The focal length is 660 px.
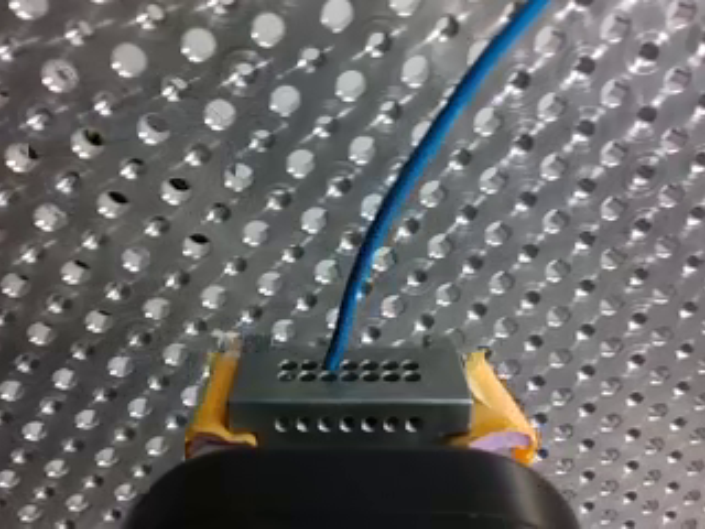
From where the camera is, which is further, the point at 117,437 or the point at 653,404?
the point at 653,404

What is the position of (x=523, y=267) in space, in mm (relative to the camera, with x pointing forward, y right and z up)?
(238, 61, -1)

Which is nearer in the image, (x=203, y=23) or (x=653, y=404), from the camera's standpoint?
(x=203, y=23)

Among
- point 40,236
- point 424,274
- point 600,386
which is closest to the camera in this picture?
point 40,236

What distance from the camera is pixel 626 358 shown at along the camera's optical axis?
0.26 metres

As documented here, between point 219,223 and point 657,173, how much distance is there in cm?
14.7

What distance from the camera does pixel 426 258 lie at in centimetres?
23.1

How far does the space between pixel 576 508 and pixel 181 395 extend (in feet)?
0.61

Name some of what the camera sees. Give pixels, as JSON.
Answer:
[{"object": "blue cable", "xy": [397, 199]}]

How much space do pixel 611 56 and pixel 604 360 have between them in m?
0.12

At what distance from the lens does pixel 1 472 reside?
0.831ft

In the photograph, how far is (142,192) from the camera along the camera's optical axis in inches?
8.15

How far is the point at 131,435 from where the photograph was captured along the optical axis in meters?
0.25

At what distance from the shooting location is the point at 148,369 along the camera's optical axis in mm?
239

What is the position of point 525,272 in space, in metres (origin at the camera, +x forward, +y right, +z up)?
(0.239, 0.062, -0.003)

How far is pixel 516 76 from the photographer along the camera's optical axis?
8.04 inches

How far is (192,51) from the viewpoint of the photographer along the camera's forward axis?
0.19m
